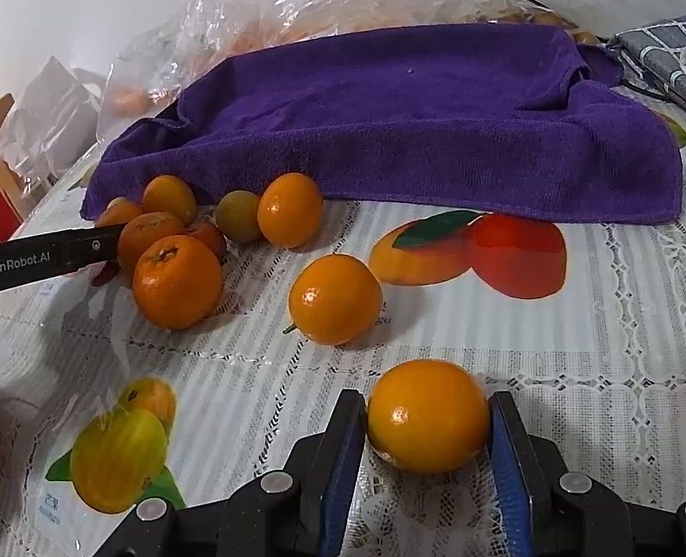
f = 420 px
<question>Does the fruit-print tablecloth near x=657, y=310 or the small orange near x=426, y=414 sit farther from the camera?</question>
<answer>The fruit-print tablecloth.</answer>
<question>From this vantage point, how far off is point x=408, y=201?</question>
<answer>About 0.203 m.</answer>
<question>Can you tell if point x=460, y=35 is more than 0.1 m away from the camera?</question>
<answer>Yes.</answer>
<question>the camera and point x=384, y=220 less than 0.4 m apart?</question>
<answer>Yes.</answer>
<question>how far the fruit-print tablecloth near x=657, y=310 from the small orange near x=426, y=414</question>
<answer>About 0.103 m.</answer>
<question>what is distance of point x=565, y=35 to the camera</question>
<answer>About 0.257 m.</answer>
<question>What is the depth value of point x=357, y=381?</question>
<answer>About 0.144 m.</answer>
